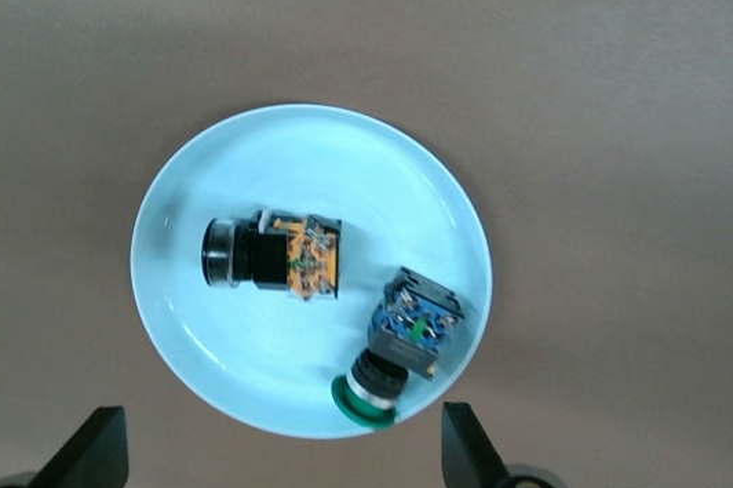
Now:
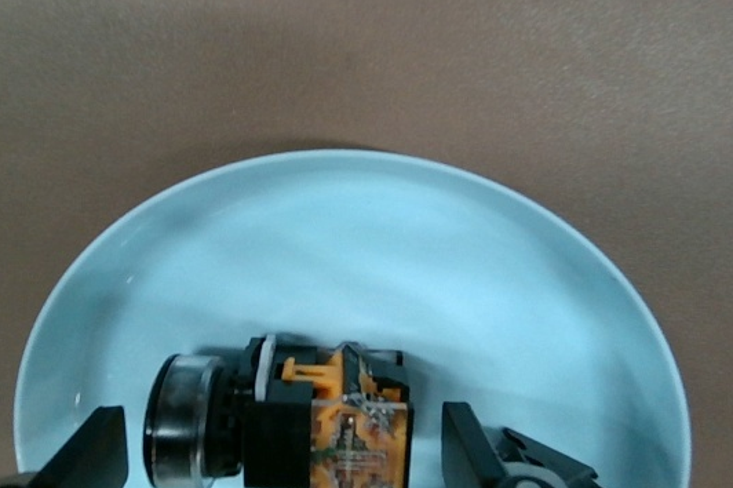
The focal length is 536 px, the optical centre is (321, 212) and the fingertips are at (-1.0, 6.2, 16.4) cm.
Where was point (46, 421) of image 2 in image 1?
[147, 255]
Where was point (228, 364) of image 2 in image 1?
[244, 223]
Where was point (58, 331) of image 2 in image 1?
[153, 208]
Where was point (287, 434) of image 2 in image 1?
[274, 250]
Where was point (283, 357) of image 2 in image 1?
[274, 219]
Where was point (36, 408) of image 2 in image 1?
[142, 248]
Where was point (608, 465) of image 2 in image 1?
[457, 286]
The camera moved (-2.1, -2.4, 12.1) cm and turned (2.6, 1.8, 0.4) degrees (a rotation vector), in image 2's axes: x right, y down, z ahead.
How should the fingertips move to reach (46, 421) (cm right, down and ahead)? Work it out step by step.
Same point in image 1: (147, 255)
Lens distortion: small
Corrected for the turn = (147, 255) rotated by (-2.6, -1.8, -0.4) degrees = (128, 281)
Shift in y = 281 − 421 = -140 px
Pixels from centre = 281 − 212 = 69 px
Depth = (focal length × move down − pixels from centre × move ahead) ÷ shift = (536 × (-2.4) − 69 × 12.1) ÷ (-140) = (-1286.4 − 834.9) ÷ (-140) = -2121.3 ÷ (-140) = 15.2 cm
Right of the camera = (x − centre x) × depth ÷ focal length = (46 − 321) × 15.2 ÷ 536 = -7.8 cm
Down from the camera = (y − centre y) × depth ÷ focal length = (421 − 212) × 15.2 ÷ 536 = 5.9 cm
From the fingertips = (right, down, depth) − fingertips = (-7.8, 5.9, 15.2) − (-1.0, 6.2, 16.4) = (-6.8, -0.3, -1.2) cm
Would the fingertips close on that exact spot? no
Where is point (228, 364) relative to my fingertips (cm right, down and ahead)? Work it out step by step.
Same point in image 1: (244, 223)
Lens distortion: small
Corrected for the turn = (244, 223) rotated by (-2.6, -1.8, -0.4) degrees = (227, 248)
Shift in y = 248 − 364 = -116 px
Pixels from centre = 248 − 212 = 36 px
Depth = (focal length × move down − pixels from centre × move ahead) ÷ shift = (536 × (-2.4) − 36 × 12.1) ÷ (-116) = (-1286.4 − 435.6) ÷ (-116) = -1722 ÷ (-116) = 14.8 cm
Right of the camera = (x − centre x) × depth ÷ focal length = (228 − 321) × 14.8 ÷ 536 = -2.6 cm
Down from the camera = (y − centre y) × depth ÷ focal length = (364 − 212) × 14.8 ÷ 536 = 4.2 cm
From the fingertips = (right, down, depth) − fingertips = (-2.6, 4.2, 14.8) − (-1.0, 6.2, 16.4) = (-1.6, -2.0, -1.6) cm
Would the fingertips close on that exact spot? no
